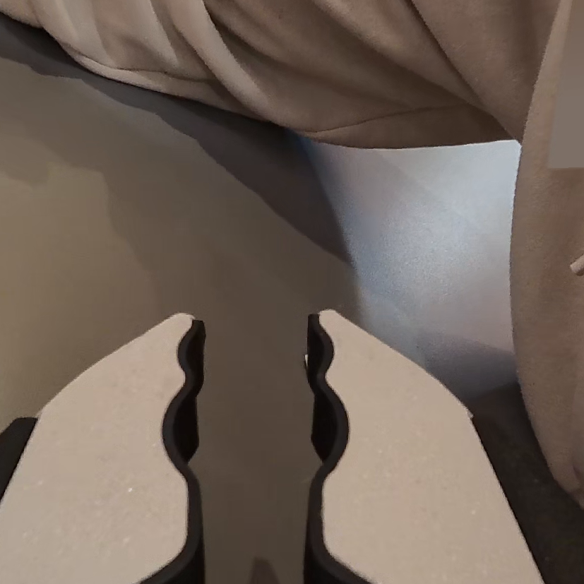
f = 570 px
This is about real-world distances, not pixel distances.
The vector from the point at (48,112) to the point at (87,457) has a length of 249 mm.
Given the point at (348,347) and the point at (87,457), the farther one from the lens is the point at (348,347).
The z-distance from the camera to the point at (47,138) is 274 mm.
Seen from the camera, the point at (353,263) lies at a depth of 321 mm.
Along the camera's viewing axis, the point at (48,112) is 286 mm out.
